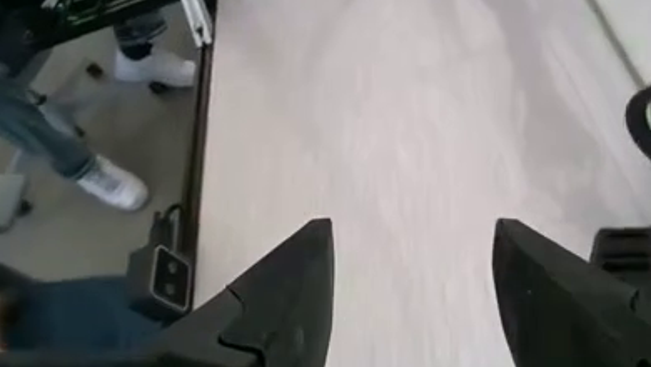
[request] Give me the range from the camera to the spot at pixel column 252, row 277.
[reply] 8 cm
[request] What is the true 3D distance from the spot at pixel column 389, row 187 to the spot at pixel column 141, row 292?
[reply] 21 cm
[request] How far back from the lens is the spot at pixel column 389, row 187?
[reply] 45 cm
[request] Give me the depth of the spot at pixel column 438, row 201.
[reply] 43 cm
